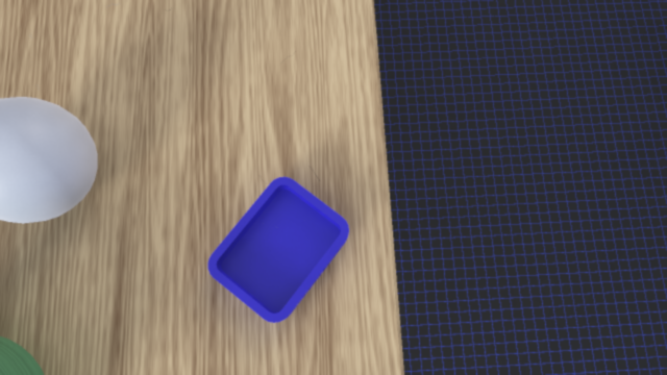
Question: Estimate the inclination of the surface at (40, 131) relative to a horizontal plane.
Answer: roughly 40 deg

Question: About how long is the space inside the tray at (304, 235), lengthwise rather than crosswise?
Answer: roughly 6.0 cm

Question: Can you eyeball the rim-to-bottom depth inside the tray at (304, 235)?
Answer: roughly 1.2 cm

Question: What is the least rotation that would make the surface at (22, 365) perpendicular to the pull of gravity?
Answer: roughly 90 deg

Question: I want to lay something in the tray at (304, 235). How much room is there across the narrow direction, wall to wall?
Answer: roughly 4.4 cm

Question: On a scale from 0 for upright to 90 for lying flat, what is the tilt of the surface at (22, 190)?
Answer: roughly 40 deg

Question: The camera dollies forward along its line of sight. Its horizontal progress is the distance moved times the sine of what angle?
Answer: roughly 13 deg

